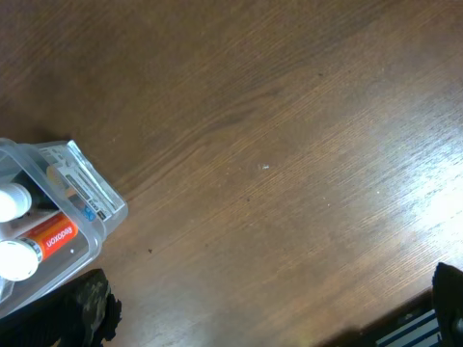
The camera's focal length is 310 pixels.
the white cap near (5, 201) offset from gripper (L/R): Left 207 mm
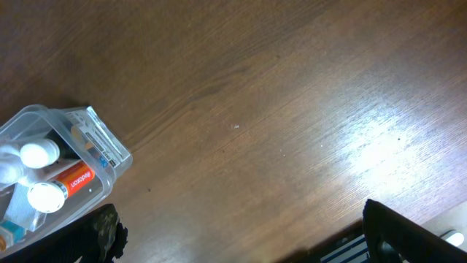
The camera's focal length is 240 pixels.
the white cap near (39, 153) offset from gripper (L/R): Left 207 mm
